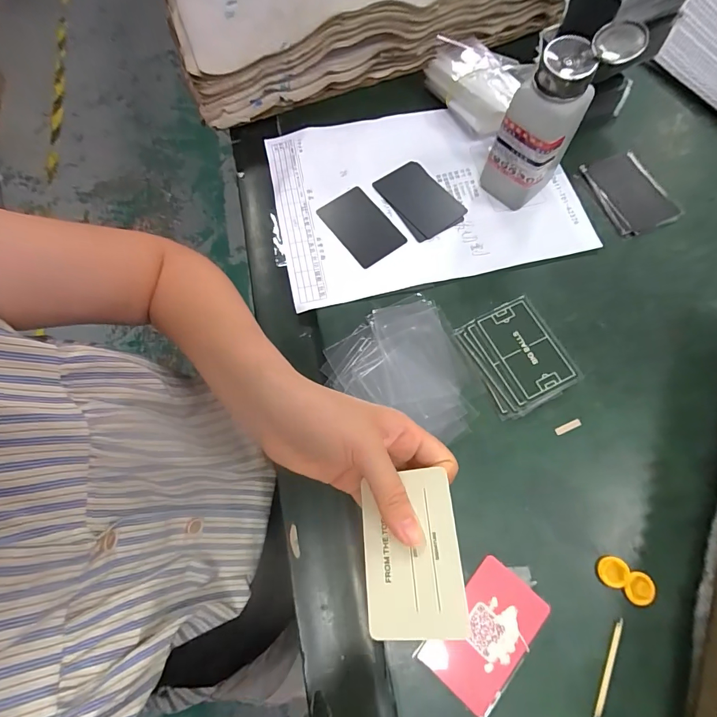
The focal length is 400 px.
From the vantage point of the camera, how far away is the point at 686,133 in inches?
16.29

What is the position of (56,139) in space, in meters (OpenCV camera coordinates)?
(-1.088, -0.788, 1.432)

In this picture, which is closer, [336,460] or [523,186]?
[336,460]

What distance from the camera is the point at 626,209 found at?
391 mm

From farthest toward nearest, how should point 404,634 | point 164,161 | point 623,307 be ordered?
point 164,161, point 623,307, point 404,634

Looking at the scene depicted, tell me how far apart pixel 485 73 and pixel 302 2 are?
0.19 metres

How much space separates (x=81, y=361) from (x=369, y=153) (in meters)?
0.33

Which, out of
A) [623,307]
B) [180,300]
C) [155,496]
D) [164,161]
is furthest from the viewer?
[164,161]

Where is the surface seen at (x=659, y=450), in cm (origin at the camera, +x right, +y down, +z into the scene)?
(23.3, 7.1, 30.7)

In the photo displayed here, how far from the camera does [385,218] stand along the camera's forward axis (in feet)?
1.29

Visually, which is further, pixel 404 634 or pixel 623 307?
pixel 623 307

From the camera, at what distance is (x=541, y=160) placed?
1.102 feet

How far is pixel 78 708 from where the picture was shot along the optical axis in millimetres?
201

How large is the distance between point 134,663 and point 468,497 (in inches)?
9.38

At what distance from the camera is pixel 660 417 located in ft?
1.03

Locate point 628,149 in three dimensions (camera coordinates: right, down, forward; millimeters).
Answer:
(283, -219, 415)

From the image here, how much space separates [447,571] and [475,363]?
0.18 metres

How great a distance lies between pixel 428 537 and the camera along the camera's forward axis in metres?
0.22

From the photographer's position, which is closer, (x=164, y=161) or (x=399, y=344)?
(x=399, y=344)

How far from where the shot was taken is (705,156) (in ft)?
1.35

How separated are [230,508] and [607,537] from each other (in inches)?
11.62

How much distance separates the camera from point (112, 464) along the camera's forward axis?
24.4 centimetres

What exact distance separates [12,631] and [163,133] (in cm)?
166.8
